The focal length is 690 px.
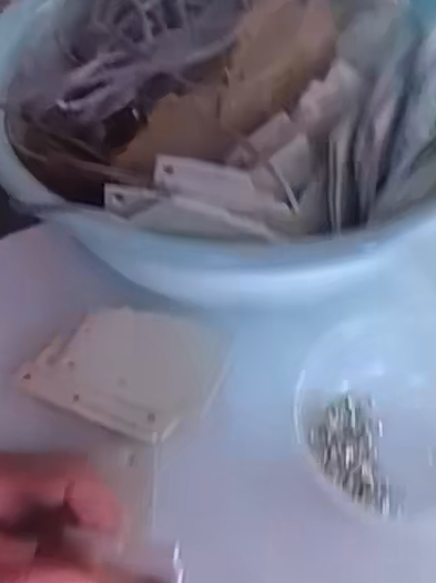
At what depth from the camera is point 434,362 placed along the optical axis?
358mm

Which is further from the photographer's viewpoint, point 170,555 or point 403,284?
point 403,284

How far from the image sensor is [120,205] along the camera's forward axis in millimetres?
323

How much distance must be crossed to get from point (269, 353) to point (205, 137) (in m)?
0.12

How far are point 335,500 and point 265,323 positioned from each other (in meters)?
0.10

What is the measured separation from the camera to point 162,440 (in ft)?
1.13

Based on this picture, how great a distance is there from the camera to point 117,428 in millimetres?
355

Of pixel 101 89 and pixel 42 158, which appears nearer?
pixel 42 158

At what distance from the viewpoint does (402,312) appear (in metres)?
0.36

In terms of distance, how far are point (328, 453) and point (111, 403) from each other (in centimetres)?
11.5

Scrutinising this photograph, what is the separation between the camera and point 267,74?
1.250 ft

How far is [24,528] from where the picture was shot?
10.90 inches

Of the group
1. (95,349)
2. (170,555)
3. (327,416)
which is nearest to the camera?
(170,555)

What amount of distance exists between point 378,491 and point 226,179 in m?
0.16

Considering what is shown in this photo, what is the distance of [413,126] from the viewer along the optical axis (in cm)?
37.3

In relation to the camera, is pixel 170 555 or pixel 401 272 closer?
pixel 170 555

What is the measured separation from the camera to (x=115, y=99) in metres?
0.39

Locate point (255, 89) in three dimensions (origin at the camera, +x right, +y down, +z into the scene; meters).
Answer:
(0.021, -0.108, 0.381)

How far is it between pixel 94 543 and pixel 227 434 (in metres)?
0.10

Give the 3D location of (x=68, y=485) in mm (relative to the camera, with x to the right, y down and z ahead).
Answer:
(-58, 76, 269)

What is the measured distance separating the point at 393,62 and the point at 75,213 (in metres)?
0.21

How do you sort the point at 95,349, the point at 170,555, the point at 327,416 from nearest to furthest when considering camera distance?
the point at 170,555, the point at 327,416, the point at 95,349

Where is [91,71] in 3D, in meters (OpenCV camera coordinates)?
(-0.069, -0.120, 0.390)
